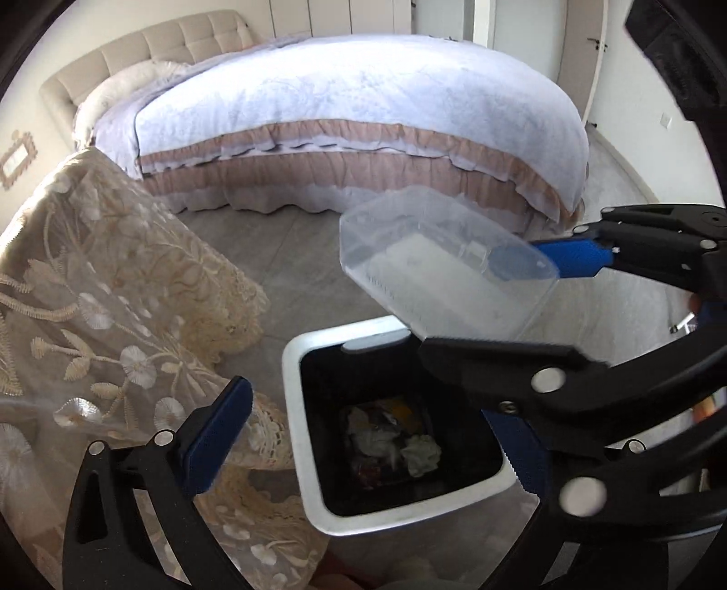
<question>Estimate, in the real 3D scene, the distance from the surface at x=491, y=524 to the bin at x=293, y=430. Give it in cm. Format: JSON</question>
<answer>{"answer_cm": 45.5}</answer>
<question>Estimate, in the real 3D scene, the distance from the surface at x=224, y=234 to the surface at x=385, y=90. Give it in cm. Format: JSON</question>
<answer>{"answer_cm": 66.4}</answer>
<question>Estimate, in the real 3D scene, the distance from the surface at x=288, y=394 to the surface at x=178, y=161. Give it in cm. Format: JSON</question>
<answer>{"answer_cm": 90.8}</answer>
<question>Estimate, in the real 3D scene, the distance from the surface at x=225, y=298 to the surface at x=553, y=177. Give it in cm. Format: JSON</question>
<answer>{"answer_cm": 64.6}</answer>
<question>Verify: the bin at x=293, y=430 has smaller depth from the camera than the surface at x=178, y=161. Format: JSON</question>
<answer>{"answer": true}</answer>
